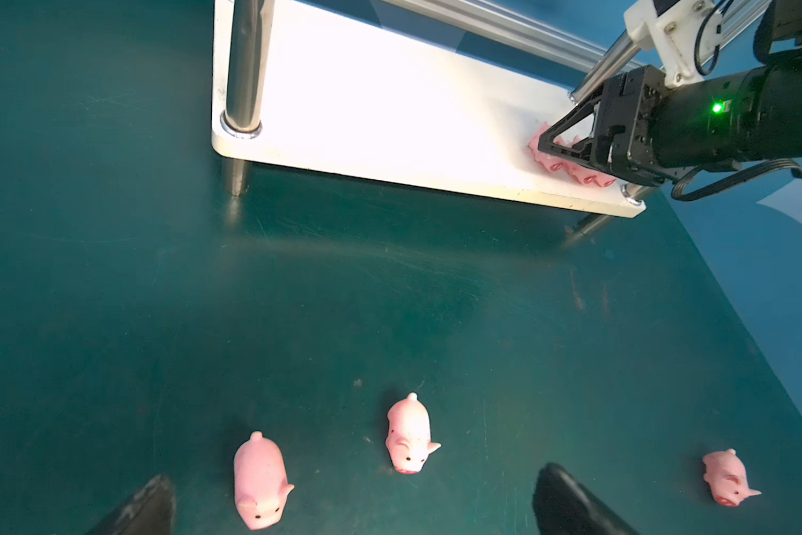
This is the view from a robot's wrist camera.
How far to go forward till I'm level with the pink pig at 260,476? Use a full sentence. Only counting the approach direction, the pink pig at 260,476 is forward of the fingertip plane by 3.1 inches.
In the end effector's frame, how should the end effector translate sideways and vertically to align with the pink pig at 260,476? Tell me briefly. Move 2.0 inches to the left and 4.1 inches down.
